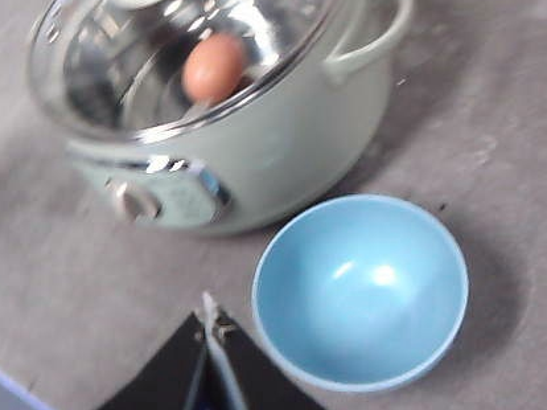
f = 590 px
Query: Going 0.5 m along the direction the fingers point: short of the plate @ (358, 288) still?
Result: no
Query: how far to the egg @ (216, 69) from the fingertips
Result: approx 331 mm
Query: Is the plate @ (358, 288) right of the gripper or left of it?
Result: That's right.
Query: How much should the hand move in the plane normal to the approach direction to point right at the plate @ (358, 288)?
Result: You'd move 96 mm right and 112 mm down.
